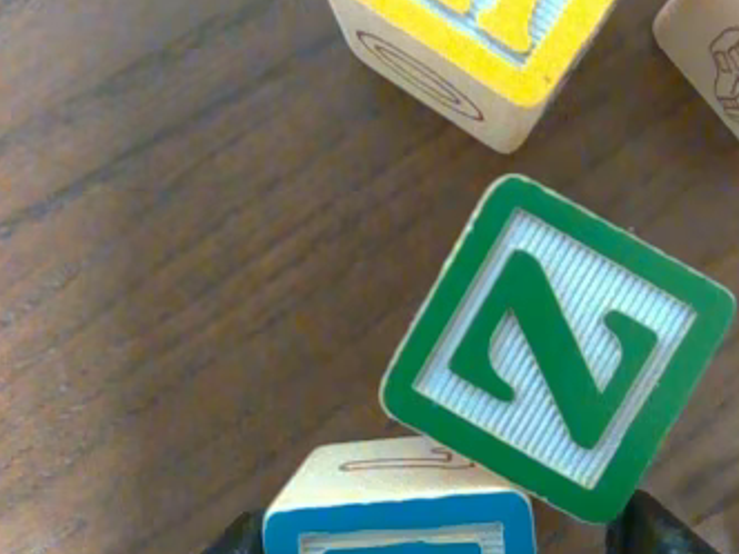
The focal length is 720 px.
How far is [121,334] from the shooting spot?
114mm

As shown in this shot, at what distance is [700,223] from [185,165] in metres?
0.08

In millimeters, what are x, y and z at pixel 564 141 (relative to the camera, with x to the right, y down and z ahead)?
(29, -20, 107)

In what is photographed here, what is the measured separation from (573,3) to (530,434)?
4.7 cm

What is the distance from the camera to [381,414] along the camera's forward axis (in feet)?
0.36

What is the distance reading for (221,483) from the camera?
0.11 metres

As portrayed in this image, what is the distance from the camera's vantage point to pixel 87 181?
4.52 inches

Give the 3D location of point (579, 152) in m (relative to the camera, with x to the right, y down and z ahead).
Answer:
(0.032, -0.019, 0.106)

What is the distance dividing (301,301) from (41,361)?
42 millimetres

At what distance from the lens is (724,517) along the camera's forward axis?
0.10m

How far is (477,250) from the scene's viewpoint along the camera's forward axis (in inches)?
3.05

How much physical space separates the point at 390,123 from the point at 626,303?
0.05 m

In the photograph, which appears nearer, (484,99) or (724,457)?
(484,99)

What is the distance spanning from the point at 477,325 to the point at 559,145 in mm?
42

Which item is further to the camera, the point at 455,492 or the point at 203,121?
the point at 203,121

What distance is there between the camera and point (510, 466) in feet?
0.25

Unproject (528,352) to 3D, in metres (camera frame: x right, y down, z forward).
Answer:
(0.017, 0.008, 0.077)

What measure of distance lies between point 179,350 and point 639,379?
69mm

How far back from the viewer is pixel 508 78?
7.7 cm

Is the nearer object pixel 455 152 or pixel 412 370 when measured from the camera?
pixel 412 370

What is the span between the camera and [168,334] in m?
0.11
